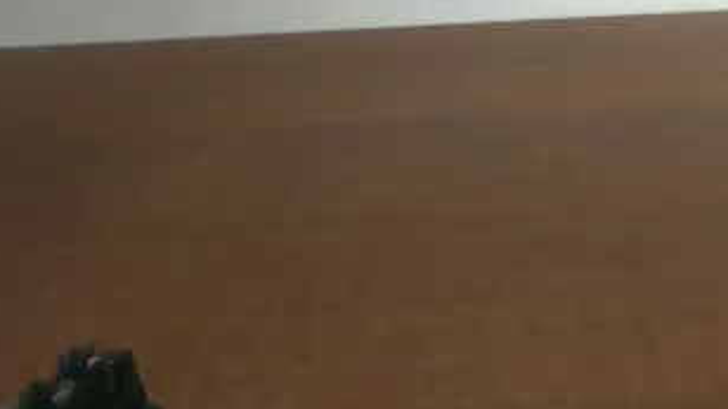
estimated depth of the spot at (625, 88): 48.8 cm
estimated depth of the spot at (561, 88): 50.1 cm
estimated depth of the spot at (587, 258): 36.4 cm
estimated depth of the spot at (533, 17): 59.6 cm
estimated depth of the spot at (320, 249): 40.5 cm
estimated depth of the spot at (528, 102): 49.3 cm
